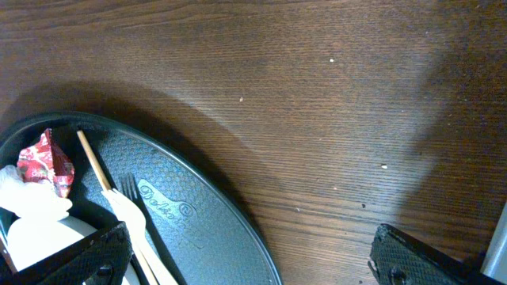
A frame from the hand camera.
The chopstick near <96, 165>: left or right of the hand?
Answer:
left
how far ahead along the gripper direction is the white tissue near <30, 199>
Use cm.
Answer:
13.3 centimetres
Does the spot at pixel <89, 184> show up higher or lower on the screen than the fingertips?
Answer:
higher
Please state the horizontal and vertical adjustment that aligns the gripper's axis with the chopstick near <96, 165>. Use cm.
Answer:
15.0 centimetres to the left / 5.2 centimetres down
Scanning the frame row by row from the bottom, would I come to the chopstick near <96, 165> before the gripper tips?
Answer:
no
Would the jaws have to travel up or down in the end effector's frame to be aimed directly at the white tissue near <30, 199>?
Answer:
down
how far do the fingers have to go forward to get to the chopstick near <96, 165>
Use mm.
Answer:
140 millimetres
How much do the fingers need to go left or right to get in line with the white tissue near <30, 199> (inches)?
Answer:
8.7 inches to the left
